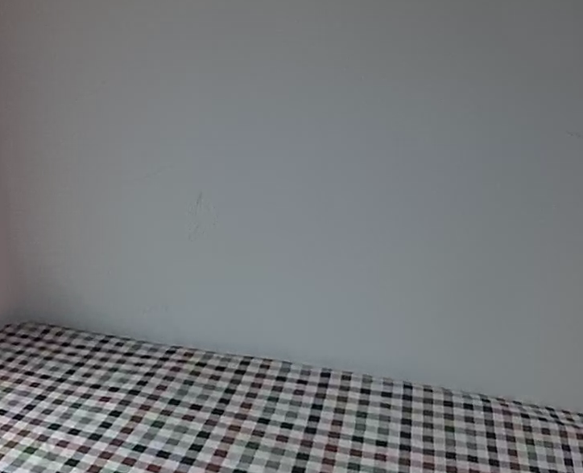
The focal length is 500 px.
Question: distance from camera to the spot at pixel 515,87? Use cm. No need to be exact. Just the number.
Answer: 27

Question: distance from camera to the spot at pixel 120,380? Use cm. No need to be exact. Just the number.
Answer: 29

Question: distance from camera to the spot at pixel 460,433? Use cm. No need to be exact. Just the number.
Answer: 27

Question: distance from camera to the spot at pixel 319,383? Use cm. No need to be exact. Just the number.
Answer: 31

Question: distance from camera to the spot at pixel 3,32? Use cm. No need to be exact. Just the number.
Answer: 31

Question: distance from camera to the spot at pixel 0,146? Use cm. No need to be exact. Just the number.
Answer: 34

